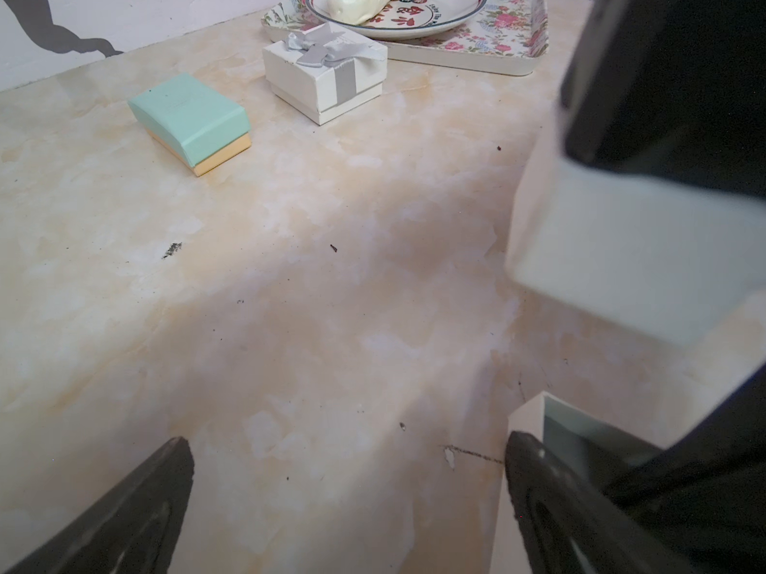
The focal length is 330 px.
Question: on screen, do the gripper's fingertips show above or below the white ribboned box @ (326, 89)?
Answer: Below.

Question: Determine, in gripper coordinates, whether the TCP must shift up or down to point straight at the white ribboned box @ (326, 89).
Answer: Up.

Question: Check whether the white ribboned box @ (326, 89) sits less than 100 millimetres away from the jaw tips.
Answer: No.

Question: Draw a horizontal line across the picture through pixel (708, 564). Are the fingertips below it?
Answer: No.

